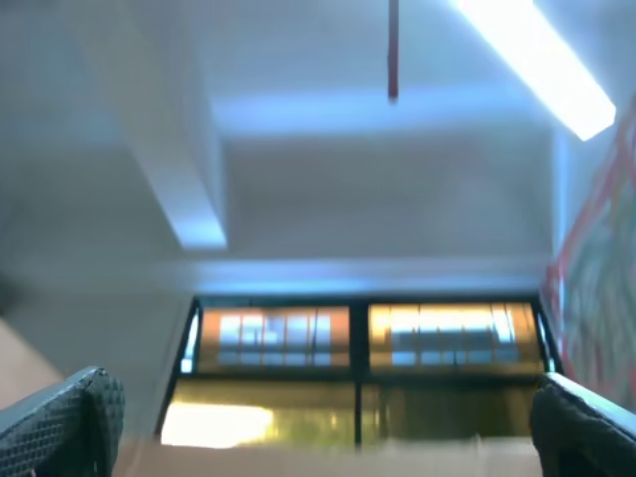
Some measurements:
what depth is the spot at <15, 134> at
A) 2.75 meters
B) 4.32 meters
C) 6.79 meters
A
How far does the spot at <137, 343> lie from the point of view of this shot?
A) 2.85 meters
B) 1.61 meters
A
Of the spot at <248, 274> and the spot at <488, 19>, is the latter farther from the camera?
A) No
B) Yes
A
Can you tell how far the spot at <416, 227> is from the camera?
A) 2.72 meters
B) 0.69 meters
C) 1.37 meters
D) 5.39 meters
A
What's the distance from my viewpoint to the spot at <355, 191>?
A) 6.16 meters
B) 4.12 meters
C) 9.19 meters
D) 2.76 meters
D
Say the depth of the spot at <20, 233>.
A) 1.69 meters
B) 5.99 meters
C) 3.18 meters
C
